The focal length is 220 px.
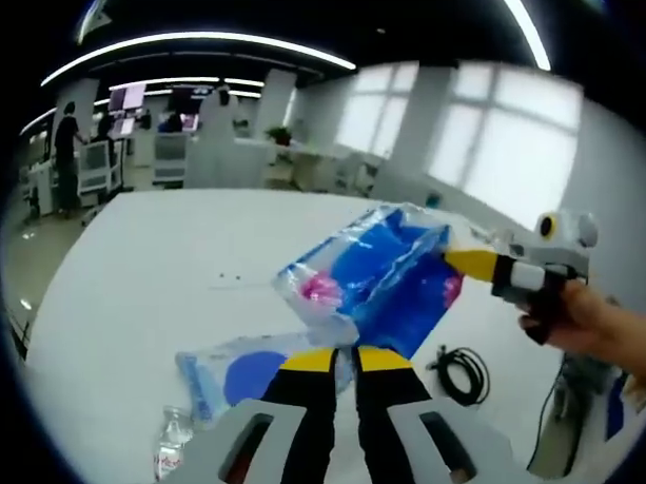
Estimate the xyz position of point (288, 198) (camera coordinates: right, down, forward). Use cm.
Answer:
(-14.4, -17.8, 90.7)

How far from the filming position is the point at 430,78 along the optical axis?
2232mm

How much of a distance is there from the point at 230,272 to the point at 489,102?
2866mm

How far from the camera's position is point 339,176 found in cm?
302.6

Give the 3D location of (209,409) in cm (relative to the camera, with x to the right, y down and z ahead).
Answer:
(-13.5, 18.6, 17.7)

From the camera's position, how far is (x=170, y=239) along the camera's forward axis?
466 millimetres

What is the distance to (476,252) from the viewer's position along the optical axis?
15.9 centimetres

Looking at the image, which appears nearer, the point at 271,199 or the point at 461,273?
the point at 461,273

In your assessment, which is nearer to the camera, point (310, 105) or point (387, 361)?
point (387, 361)

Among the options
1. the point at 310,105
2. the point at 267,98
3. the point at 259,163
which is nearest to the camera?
the point at 259,163

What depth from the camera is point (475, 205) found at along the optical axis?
6.477 ft

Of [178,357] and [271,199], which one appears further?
[271,199]

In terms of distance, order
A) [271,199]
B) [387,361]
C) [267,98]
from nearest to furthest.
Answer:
1. [387,361]
2. [271,199]
3. [267,98]

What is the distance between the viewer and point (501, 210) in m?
1.722

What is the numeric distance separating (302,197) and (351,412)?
85.9 cm

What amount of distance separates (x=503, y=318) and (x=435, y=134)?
261.4 centimetres

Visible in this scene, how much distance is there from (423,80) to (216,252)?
3405 mm

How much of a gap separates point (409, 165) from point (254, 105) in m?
4.343

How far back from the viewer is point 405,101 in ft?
8.787

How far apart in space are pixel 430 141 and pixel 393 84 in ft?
4.367

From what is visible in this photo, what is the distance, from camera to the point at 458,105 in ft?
6.480

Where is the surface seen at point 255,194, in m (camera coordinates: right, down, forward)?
(-0.276, -0.194, 0.874)

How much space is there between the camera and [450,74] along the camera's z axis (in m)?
1.956
